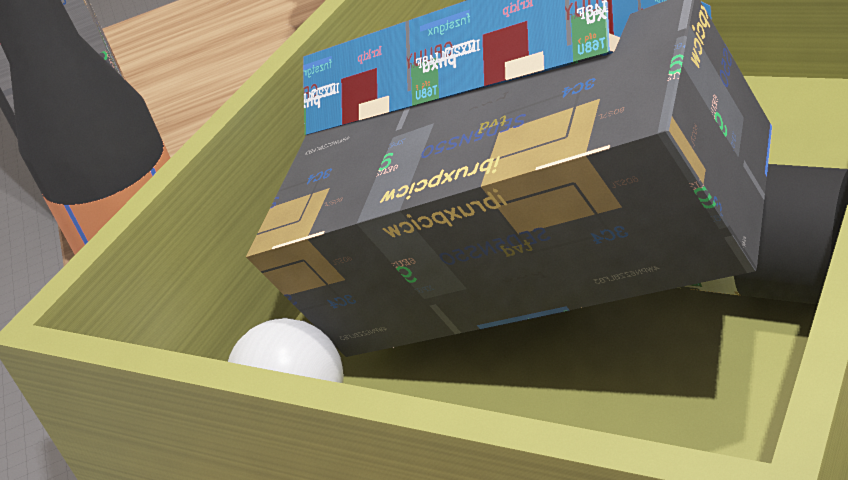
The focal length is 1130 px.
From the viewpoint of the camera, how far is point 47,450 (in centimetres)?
165.6

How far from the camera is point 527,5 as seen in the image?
0.45 metres

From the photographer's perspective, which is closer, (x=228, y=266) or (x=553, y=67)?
(x=553, y=67)

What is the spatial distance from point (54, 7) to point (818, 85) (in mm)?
412

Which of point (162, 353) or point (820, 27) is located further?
point (820, 27)

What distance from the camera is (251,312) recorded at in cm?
55.1

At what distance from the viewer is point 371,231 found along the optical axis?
0.45 m

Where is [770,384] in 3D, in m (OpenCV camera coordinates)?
(0.146, 0.061, 0.475)

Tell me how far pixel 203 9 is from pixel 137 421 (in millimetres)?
590

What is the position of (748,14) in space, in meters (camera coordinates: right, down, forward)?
(0.183, -0.127, 0.637)

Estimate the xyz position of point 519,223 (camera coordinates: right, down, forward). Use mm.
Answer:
(36, -6, 427)

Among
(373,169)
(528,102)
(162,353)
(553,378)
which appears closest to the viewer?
(162,353)

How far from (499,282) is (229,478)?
13.1cm

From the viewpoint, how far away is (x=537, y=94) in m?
0.44

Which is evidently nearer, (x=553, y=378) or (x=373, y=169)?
(x=373, y=169)

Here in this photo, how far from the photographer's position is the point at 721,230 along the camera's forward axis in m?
0.40

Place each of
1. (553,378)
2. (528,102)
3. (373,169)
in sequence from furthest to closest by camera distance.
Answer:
(553,378) → (373,169) → (528,102)

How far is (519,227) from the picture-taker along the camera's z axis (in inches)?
16.88

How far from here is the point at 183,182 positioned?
0.50 metres

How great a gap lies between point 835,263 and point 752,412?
5.09 inches

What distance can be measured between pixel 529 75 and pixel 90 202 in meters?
0.20

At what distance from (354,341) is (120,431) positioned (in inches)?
4.88

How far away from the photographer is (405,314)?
490 millimetres
